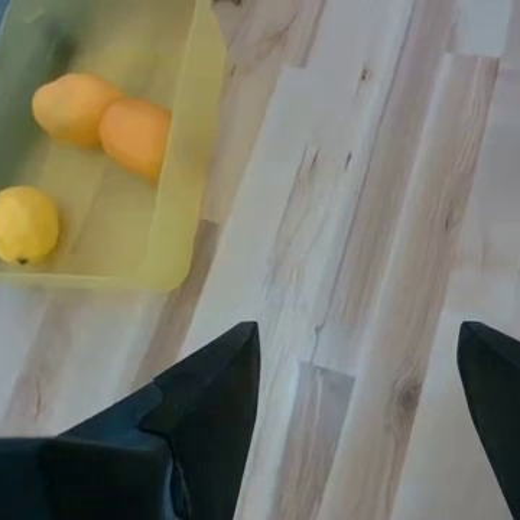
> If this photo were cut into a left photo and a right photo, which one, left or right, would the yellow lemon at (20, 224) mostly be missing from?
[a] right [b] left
a
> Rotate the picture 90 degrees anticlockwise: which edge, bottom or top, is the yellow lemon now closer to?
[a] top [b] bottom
b
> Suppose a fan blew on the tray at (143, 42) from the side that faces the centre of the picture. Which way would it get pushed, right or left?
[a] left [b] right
a
